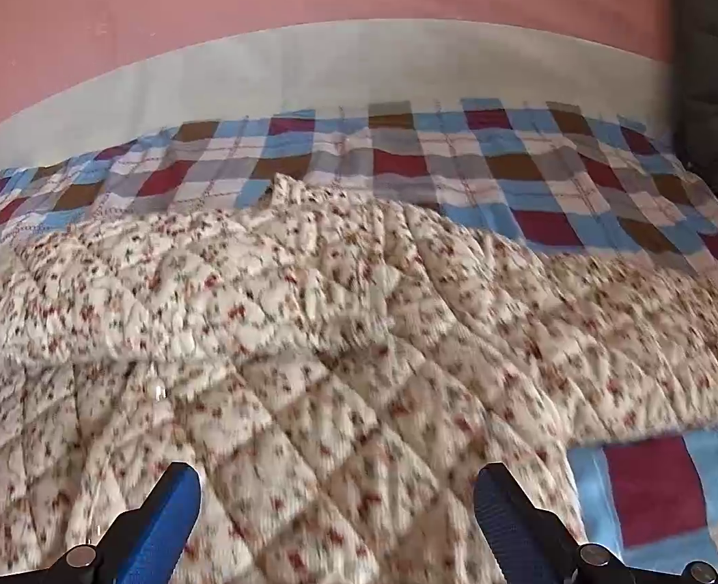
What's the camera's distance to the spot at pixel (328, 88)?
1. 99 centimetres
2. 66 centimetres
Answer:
2
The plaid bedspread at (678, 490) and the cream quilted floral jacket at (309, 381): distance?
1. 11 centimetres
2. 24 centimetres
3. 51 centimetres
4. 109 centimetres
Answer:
2
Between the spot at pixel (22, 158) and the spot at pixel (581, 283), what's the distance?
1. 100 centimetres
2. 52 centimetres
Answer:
1
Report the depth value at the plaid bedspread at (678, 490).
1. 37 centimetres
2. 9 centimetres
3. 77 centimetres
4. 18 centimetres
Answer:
4
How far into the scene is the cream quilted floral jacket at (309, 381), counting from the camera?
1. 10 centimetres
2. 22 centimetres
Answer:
2
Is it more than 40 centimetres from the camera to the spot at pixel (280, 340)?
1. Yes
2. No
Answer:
2
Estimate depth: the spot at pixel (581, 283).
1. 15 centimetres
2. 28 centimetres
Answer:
2
